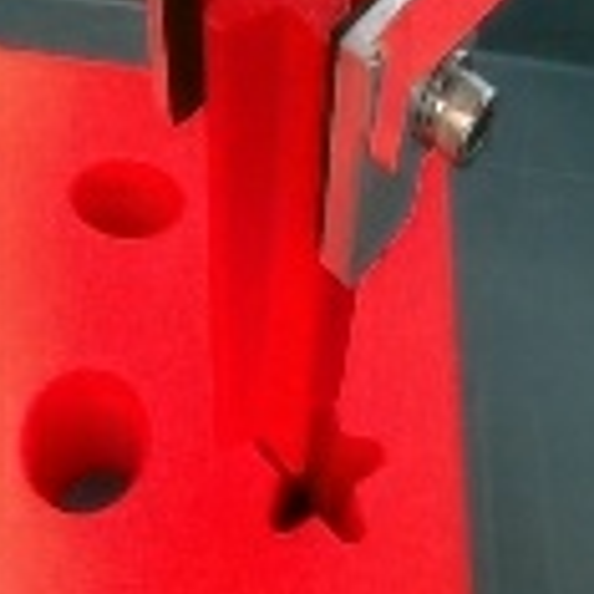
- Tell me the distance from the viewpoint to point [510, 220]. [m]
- I'd say 0.347 m.
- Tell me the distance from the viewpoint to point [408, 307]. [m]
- I'd say 0.257 m.
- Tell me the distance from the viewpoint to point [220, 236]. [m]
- I'd say 0.142 m.
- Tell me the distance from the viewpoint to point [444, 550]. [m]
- I'd say 0.220 m.
